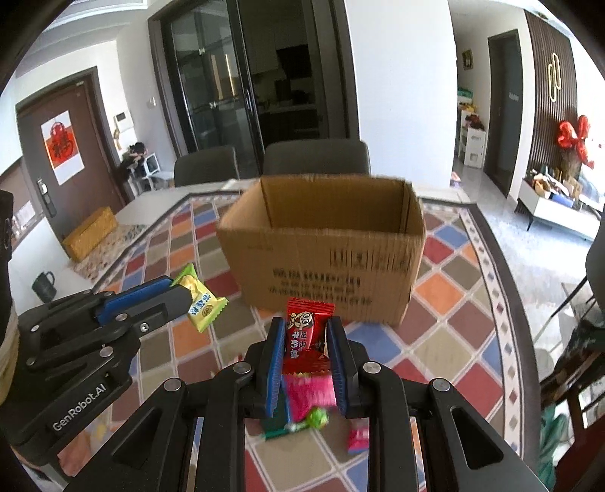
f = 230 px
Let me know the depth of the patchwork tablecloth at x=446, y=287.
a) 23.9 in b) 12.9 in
b)
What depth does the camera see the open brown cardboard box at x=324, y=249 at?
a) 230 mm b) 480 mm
a)
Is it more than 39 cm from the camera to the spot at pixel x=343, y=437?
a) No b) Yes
a)
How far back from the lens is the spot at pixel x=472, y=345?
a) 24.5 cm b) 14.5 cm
a)
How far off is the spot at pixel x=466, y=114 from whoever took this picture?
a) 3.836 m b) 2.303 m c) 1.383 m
b)
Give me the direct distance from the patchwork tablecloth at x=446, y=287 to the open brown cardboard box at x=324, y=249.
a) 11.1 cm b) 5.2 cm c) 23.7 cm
c)
